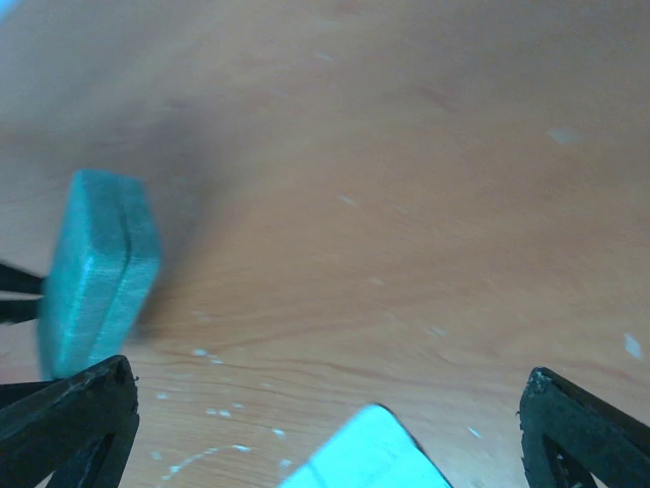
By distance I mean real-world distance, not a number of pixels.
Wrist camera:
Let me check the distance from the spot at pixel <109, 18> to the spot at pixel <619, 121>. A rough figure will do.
Approx. 38 centimeters
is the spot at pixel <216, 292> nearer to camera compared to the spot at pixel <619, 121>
No
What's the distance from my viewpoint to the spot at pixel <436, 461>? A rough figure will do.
Approx. 19 centimeters
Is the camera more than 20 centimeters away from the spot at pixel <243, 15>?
Yes
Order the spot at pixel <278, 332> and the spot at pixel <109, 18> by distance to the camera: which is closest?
The spot at pixel <278, 332>
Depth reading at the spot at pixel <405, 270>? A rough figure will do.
Approx. 20 centimeters
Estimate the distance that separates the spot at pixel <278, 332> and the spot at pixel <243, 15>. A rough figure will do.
Approx. 21 centimeters
